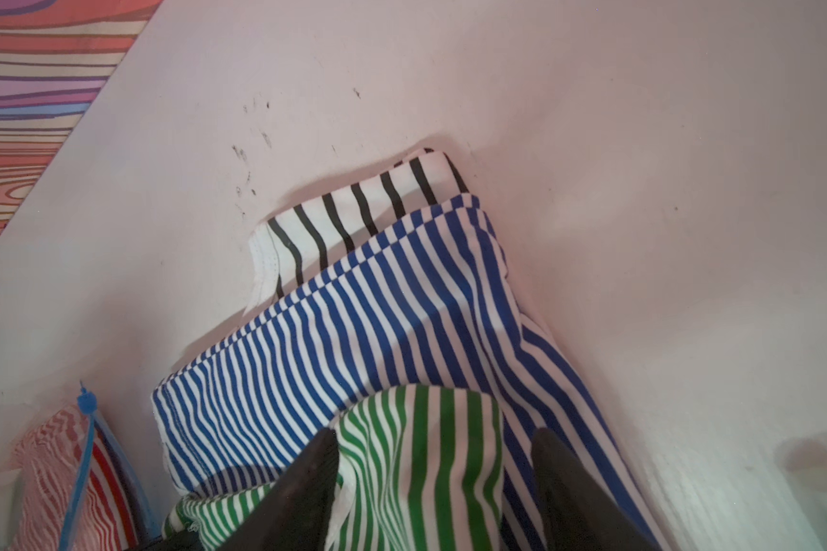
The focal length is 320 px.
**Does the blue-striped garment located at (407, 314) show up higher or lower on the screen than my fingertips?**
higher

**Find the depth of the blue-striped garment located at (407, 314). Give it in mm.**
154

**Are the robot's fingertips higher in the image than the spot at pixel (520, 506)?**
yes

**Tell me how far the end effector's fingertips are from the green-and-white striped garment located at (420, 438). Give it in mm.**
25

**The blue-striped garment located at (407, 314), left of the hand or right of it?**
left

